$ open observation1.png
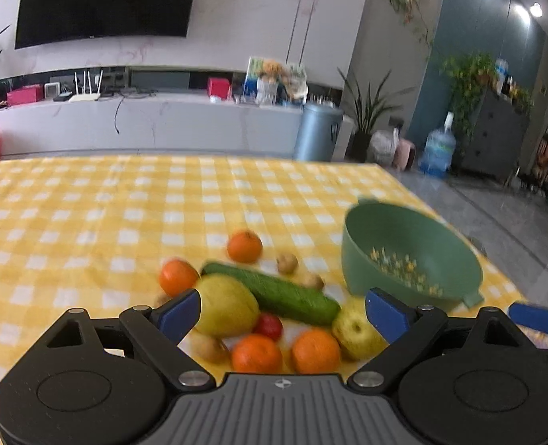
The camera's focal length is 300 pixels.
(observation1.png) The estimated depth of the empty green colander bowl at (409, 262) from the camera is 0.43m.
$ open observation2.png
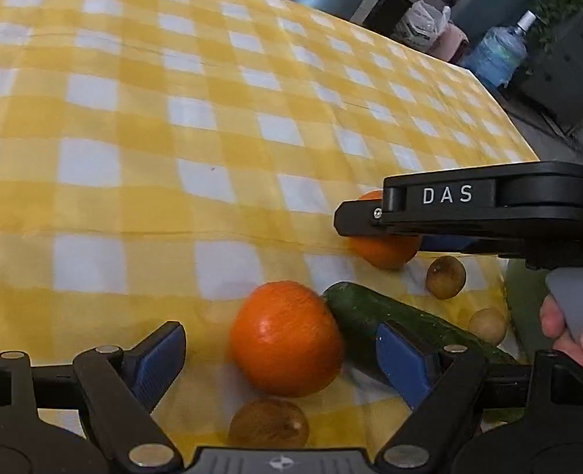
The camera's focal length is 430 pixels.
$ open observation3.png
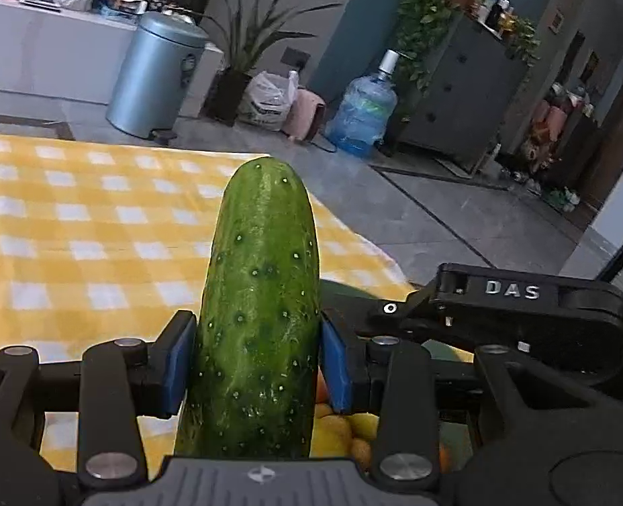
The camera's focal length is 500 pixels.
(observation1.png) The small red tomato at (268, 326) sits 0.27m from the camera.
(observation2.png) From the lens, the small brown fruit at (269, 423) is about 0.14m away.
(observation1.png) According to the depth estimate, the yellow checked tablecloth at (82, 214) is 0.38m from the camera.
